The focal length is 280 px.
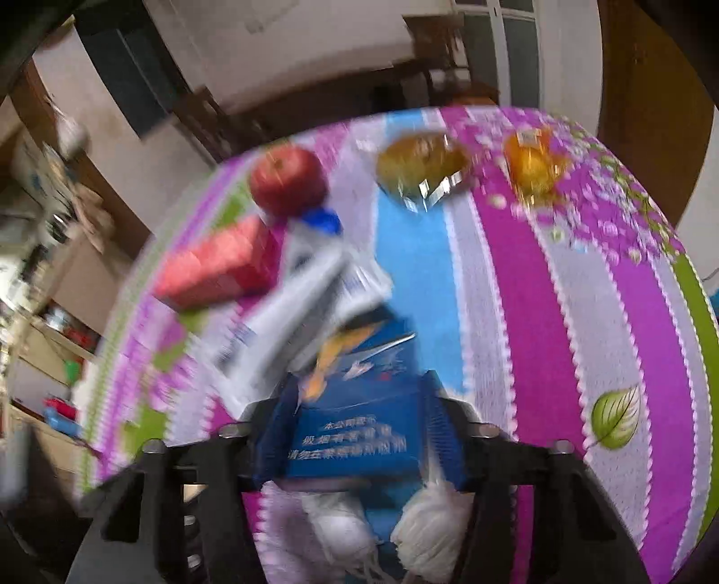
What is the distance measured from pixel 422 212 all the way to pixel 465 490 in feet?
0.745

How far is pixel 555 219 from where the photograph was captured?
7.66 inches

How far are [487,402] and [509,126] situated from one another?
39.0 centimetres

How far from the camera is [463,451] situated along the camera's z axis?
6.8cm

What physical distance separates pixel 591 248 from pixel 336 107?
3.553 ft

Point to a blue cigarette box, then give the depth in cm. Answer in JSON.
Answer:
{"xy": [355, 431], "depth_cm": 9.9}

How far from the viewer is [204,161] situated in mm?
1548

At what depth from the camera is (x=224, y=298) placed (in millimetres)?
233

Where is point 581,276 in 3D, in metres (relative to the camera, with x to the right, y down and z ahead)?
(0.172, -0.024, 0.162)

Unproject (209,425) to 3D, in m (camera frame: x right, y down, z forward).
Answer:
(-0.119, 0.094, 0.183)

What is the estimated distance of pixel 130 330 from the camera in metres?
0.284

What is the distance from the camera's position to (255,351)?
0.162m

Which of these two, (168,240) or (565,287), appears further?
(168,240)

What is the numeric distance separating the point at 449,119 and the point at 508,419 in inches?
16.40

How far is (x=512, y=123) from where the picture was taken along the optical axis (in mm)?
306

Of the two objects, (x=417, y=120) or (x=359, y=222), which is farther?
(x=417, y=120)

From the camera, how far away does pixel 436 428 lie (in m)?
0.089

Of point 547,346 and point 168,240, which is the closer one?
point 547,346
